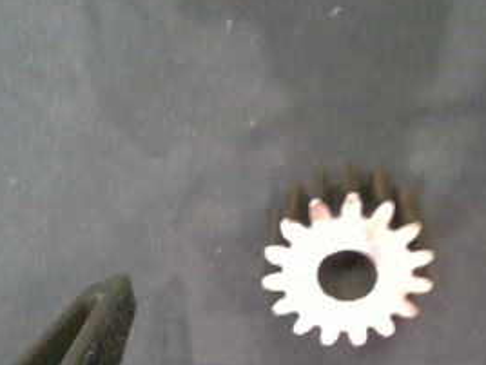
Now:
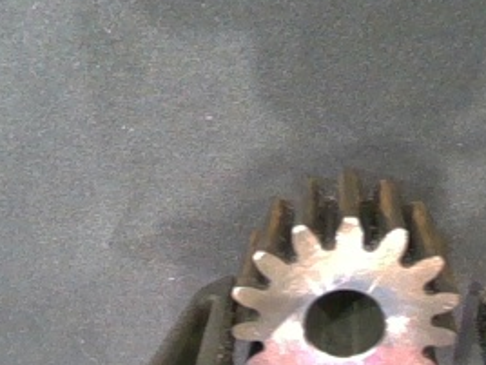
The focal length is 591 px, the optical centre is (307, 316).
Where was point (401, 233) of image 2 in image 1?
[389, 204]
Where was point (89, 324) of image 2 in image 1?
[152, 288]
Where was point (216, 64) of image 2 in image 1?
[258, 83]
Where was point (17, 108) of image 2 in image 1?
[106, 118]
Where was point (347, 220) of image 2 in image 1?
[349, 196]
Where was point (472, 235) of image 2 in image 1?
[453, 210]
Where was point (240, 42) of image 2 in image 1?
[276, 67]
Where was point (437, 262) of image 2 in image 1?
[416, 226]
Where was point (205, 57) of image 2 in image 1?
[250, 78]
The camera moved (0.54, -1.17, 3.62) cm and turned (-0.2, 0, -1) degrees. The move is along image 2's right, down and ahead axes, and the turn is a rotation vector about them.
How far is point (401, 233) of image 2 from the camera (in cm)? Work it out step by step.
Same point in image 1: (389, 204)
Lens distortion: small
Without the rotation = (389, 204) rotated by (0.2, 0, 1) degrees = (391, 203)
Disparity in y = 203 - 233 = -30 px
Pixels from centre = 203 - 316 = -113 px
Depth = (focal length * move down - pixels from centre * move ahead) / disparity = (591 * (-1.17) - (-113) * 3.62) / (-30) = (-691.47 - (-409.06)) / (-30) = -282.41 / (-30) = 9.4 cm
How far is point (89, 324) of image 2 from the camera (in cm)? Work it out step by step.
Same point in image 1: (152, 288)
Lens distortion: small
Without the rotation = (152, 288) rotated by (0.2, 0, 1) degrees = (153, 283)
Disparity in x = 153 - 89 = 64 px
Pixels from centre = 153 - 307 = -154 px
Depth = (focal length * move right - pixels from centre * move ahead) / disparity = (591 * 0.54 - (-154) * 3.62) / 64 = (319.14 - (-557.48)) / 64 = 876.62 / 64 = 13.7 cm
